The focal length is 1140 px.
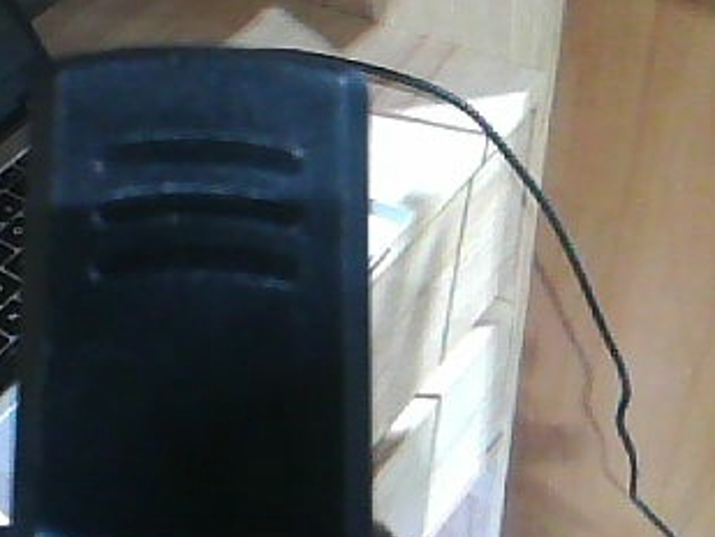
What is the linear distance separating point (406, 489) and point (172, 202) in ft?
2.107

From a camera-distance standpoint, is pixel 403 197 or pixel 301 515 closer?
pixel 301 515

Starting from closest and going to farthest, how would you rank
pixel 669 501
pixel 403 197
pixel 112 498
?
pixel 112 498, pixel 403 197, pixel 669 501

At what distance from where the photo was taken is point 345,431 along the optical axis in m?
0.108

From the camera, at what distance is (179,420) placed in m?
0.104

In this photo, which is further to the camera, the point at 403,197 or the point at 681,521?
the point at 681,521

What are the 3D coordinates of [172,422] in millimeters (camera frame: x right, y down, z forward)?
(-17, 14, 104)

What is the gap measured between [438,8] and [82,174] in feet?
1.893

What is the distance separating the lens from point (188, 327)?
10.6cm

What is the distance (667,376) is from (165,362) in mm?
894

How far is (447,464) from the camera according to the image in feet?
2.582

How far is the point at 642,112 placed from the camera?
2.646 ft

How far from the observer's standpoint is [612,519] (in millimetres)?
1124

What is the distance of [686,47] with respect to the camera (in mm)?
760

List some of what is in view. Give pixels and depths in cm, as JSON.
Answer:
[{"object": "stapler", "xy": [200, 253], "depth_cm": 10.8}]

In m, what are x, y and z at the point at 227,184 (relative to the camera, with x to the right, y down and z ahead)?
(-0.012, -0.008, 0.110)

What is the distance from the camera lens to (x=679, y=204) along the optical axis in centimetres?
84.1

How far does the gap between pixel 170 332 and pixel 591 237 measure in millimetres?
819
